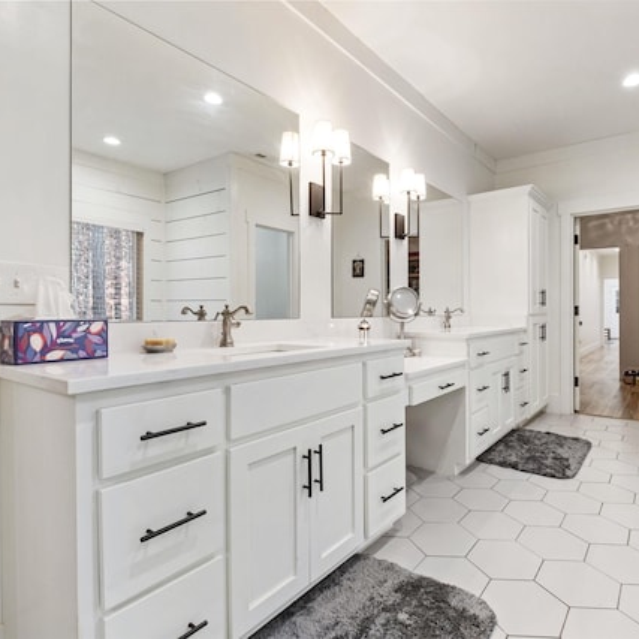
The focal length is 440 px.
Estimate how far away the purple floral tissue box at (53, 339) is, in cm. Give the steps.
Endpoints: (0, 341), (108, 341)
Real span ≈ 29.4 cm
Apparent span = 108 - 0 = 108 px
Depth = focal length × real span / apparent span = 440 × 29.4 / 108 = 119.8 cm
